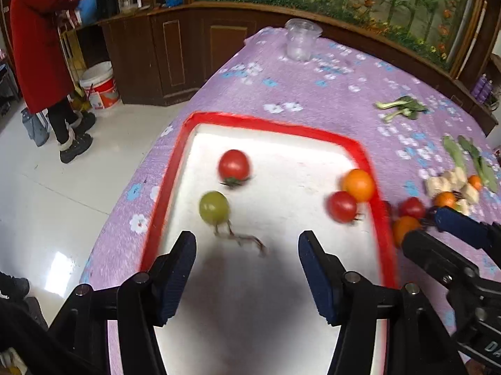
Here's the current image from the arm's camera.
Compared to the green grape, does the orange at (358,183) lie to the left or the right in this wrist-camera image? Answer: right
The red tomato at (342,205) stays put; if you carried the green grape there, would you move it right or left across the image? Answer: right
which way does the red-rimmed white tray at (246,336) need to move to get to the red tomato at (342,205)? left or right? Answer: right
In the image, is the green grape up or down from the red-rimmed white tray at (246,336)? Answer: up
